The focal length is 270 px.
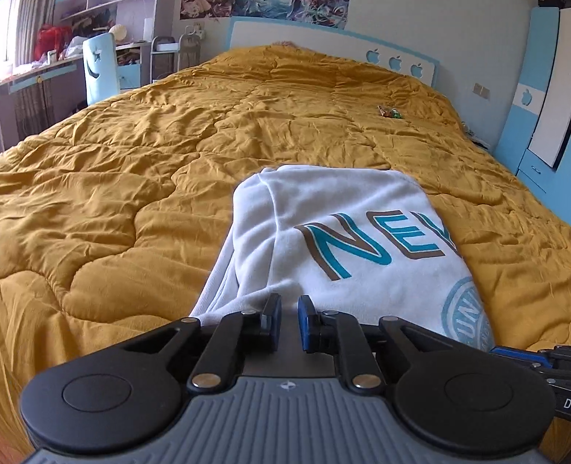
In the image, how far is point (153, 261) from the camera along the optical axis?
18.5 centimetres

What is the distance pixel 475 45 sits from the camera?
1350 millimetres

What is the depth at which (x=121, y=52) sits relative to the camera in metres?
1.329

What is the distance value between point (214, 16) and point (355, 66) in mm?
1107

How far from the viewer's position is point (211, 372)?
0.062m

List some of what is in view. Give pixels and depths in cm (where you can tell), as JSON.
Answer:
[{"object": "blue wardrobe", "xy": [542, 102]}, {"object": "mustard quilt", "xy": [139, 175]}, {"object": "white folded T-shirt", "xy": [359, 219], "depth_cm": 27.6}, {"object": "small wrapper", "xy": [390, 112], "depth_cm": 107.6}]

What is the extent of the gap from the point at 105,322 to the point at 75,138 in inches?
18.22

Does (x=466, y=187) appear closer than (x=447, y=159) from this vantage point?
Yes

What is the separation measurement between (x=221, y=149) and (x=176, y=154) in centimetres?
7.5

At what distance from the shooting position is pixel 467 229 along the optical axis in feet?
1.097

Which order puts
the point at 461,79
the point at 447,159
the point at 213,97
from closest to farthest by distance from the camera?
1. the point at 447,159
2. the point at 213,97
3. the point at 461,79

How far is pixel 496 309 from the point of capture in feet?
0.695

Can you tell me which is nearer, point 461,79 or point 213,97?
point 213,97

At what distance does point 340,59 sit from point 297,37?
0.401 m

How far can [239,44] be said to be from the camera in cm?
156.5

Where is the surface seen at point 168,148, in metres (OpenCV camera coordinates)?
(-0.193, -0.139, 0.407)

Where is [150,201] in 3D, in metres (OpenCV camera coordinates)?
(-0.151, -0.035, 0.280)

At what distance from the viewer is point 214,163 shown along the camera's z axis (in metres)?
0.365
